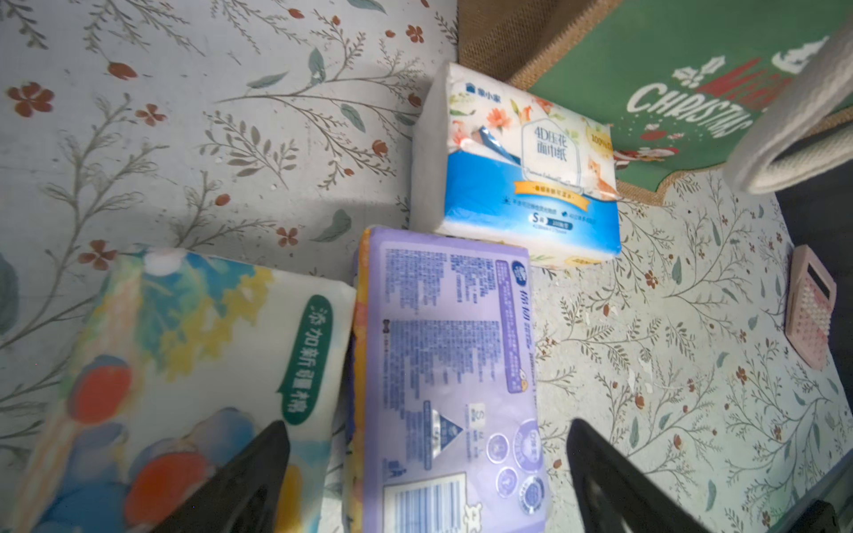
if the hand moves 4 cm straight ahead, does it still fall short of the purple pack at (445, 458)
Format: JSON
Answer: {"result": false}
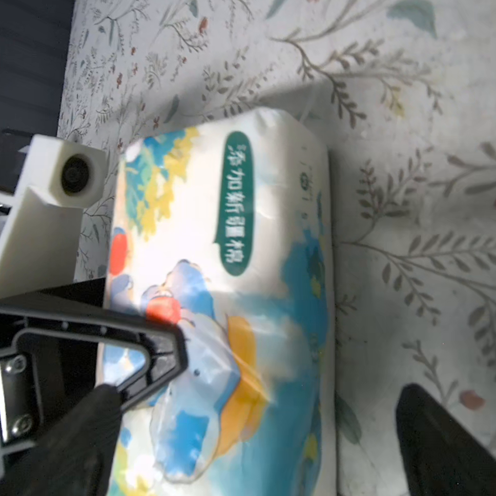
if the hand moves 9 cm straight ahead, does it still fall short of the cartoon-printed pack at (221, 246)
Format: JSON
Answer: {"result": false}
